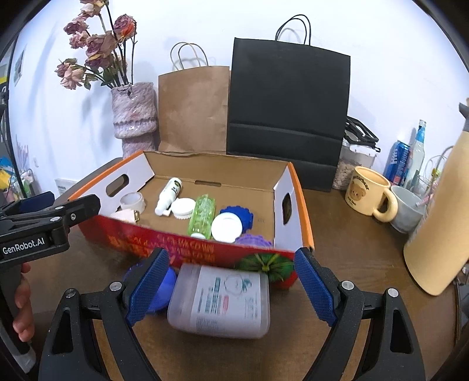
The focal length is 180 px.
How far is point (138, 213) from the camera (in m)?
0.23
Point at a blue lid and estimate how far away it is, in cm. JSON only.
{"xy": [164, 290], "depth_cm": 16.0}
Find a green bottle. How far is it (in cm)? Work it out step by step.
Position in the image: (202, 214)
Edges: (192, 214), (213, 218)
Apparent size = sqrt((213 - 192)^2 + (218 - 214)^2) = 21 px
Real size: about 3.0 cm
Distance from the camera = focal length * real size / apparent size = 180 * 3.0 / 21 = 25.7 cm
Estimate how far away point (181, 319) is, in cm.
11.4
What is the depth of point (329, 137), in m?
0.32
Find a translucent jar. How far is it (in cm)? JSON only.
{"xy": [223, 302], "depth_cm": 12.9}
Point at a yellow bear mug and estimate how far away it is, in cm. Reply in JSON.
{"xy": [369, 193], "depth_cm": 28.3}
